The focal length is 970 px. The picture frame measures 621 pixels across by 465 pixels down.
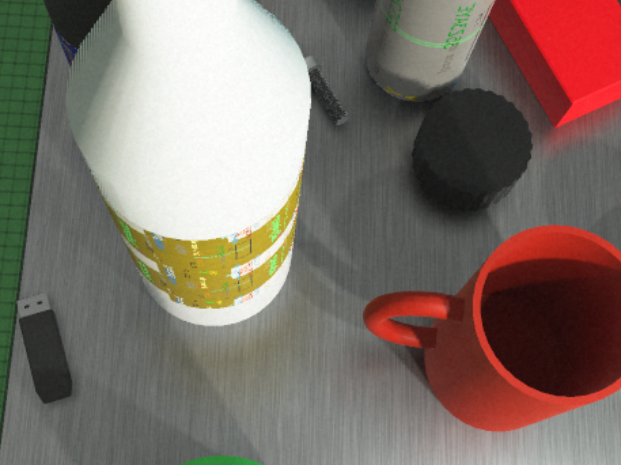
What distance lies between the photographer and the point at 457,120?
0.479 metres

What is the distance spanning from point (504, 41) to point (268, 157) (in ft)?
0.891

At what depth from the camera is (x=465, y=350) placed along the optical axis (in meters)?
0.385

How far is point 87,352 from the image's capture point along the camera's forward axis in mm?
464

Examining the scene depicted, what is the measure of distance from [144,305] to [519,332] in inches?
7.22

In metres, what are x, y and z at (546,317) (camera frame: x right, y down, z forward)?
(0.116, 0.042, 0.472)

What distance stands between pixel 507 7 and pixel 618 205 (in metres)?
0.119

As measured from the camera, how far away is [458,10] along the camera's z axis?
41.4 cm

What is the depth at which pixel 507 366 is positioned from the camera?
469mm

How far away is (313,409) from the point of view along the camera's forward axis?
462mm

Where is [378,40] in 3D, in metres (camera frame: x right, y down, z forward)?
(0.033, -0.094, 0.473)

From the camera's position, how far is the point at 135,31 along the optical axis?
0.786ft

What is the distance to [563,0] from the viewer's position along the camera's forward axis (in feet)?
1.626

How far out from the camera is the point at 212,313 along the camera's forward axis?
0.443m

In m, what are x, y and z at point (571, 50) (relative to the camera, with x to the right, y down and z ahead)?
(0.133, -0.092, 0.488)
